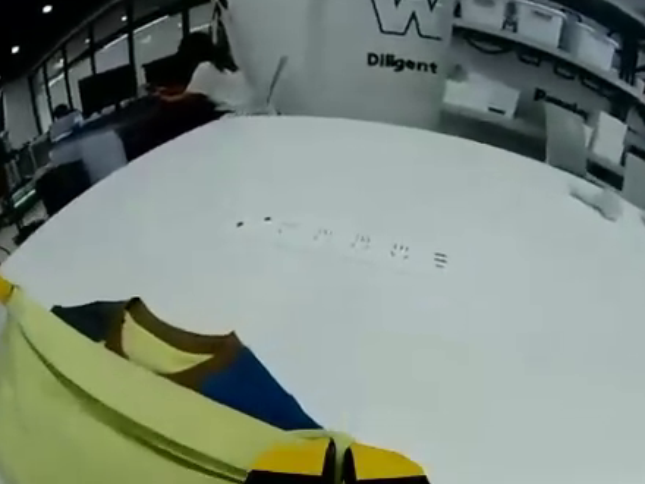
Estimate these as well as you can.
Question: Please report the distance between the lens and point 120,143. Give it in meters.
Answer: 1.632 m

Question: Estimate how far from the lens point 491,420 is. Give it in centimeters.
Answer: 16.0 cm

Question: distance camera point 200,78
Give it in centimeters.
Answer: 161.5 cm

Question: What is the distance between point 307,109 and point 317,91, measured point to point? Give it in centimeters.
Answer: 18.2 cm

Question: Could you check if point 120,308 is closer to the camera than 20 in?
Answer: Yes

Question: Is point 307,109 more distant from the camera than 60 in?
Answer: Yes

